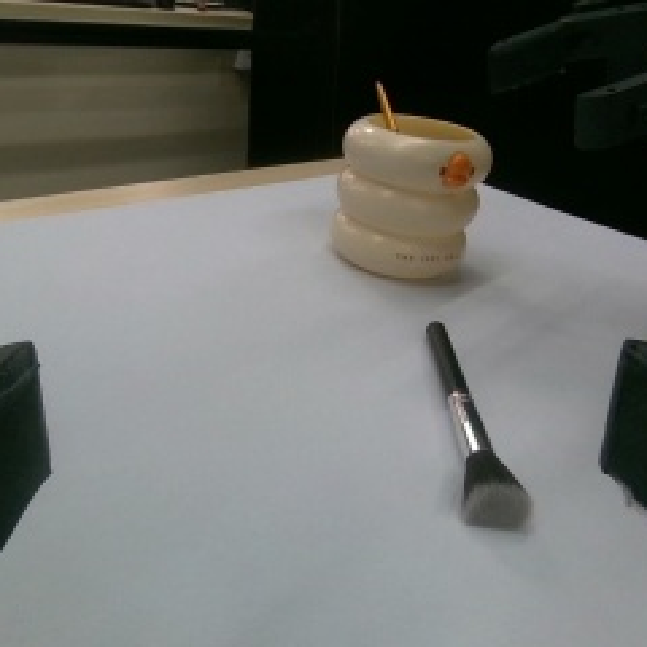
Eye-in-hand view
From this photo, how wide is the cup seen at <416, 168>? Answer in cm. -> 9.5 centimeters
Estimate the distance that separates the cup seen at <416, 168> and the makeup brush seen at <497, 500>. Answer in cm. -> 22.3 centimeters
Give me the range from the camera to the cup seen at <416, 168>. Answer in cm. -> 36.9 centimeters
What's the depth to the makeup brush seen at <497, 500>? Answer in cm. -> 21.9 centimeters
